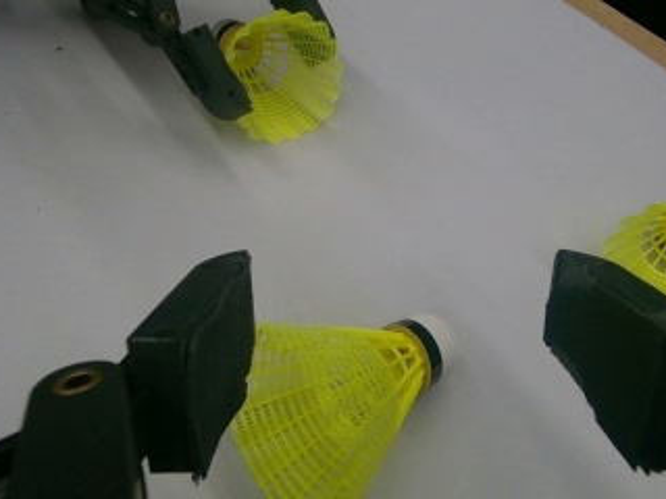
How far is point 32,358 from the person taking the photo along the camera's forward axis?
0.165m

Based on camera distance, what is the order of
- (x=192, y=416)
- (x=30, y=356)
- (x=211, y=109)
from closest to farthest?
(x=192, y=416)
(x=30, y=356)
(x=211, y=109)

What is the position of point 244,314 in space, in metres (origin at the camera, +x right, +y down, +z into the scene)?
(-0.017, 0.013, 0.089)

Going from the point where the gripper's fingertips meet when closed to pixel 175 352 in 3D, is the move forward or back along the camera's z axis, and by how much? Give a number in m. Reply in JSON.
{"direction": "back", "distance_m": 0.047}

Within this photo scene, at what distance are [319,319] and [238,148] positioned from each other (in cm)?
10.4

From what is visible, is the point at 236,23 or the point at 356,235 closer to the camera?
the point at 356,235

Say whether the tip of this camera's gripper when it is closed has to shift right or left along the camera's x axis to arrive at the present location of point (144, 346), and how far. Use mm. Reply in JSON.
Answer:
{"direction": "left", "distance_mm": 42}

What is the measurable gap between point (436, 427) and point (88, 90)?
0.786 ft

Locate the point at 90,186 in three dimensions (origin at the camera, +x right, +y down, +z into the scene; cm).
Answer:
(-10.9, -2.9, 21.1)

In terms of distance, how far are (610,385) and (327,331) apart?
8.4 centimetres

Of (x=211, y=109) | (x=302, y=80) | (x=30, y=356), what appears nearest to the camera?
(x=30, y=356)

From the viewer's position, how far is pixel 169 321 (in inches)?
2.75

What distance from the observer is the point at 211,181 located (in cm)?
22.1

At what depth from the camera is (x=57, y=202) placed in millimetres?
204

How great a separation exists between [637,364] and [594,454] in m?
0.128

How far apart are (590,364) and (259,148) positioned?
0.635ft

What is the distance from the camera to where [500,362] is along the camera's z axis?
0.605 feet

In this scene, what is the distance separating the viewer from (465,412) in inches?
6.73

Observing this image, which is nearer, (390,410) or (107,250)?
(390,410)

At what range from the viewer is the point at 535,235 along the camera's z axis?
0.227m

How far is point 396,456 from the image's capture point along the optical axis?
6.31 inches

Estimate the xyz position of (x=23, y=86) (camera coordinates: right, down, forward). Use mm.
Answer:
(-159, -84, 242)

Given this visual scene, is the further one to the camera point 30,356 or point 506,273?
point 506,273

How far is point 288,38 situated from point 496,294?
16.5 cm

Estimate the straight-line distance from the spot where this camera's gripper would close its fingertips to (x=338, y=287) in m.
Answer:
0.086

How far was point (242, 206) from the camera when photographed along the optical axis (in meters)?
0.214

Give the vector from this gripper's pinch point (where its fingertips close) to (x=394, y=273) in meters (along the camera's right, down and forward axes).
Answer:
(0.012, 0.004, 0.092)
